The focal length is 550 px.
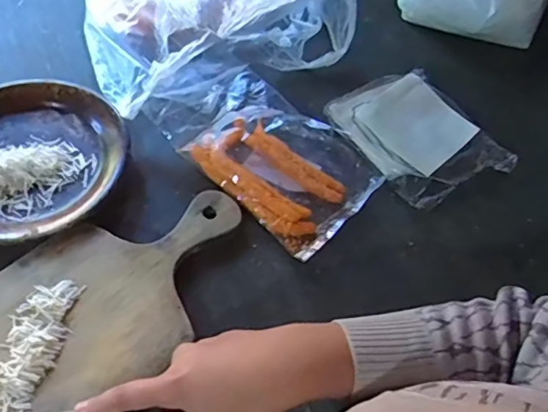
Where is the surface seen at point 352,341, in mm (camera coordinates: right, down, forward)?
(53, 92, 371)

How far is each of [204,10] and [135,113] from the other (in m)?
0.130

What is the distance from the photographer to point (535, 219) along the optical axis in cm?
55.1

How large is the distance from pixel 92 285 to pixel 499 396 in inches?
12.82

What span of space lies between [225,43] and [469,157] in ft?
0.961

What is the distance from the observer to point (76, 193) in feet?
1.682

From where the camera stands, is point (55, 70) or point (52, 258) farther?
point (55, 70)

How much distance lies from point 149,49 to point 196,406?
395 mm

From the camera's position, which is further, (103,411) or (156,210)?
(156,210)

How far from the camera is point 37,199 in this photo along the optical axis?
50.8 centimetres

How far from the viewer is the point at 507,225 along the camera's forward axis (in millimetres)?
546

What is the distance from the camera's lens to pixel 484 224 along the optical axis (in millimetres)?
544

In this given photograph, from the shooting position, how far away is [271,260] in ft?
1.641

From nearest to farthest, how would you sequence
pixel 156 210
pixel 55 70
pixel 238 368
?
pixel 238 368 → pixel 156 210 → pixel 55 70

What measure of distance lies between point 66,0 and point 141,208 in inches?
12.52

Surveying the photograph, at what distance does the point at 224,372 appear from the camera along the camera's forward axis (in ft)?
1.161

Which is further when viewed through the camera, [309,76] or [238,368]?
[309,76]

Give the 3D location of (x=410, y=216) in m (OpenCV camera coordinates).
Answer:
(0.133, 0.010, 0.536)

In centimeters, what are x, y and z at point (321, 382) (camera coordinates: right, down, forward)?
(3.1, 11.4, 35.6)

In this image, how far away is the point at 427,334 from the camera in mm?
387

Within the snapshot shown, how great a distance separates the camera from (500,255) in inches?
20.88

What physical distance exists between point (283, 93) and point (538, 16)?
0.324 metres

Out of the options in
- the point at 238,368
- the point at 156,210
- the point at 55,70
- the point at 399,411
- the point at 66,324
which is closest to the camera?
the point at 399,411
